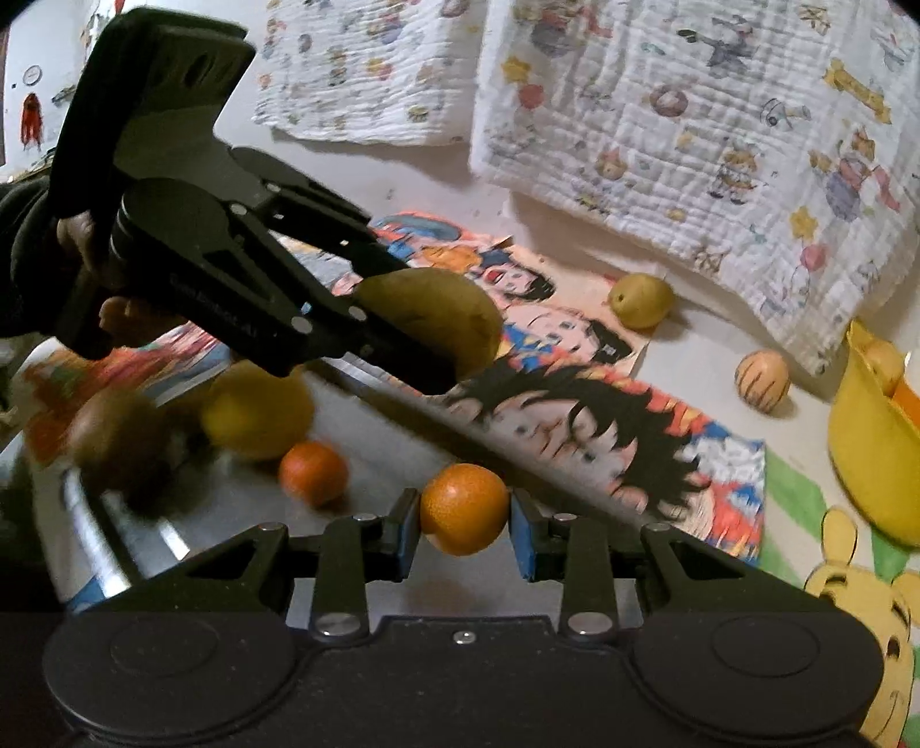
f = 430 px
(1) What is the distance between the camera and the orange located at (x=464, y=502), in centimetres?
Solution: 13.7 cm.
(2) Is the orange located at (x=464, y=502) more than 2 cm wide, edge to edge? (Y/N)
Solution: Y.
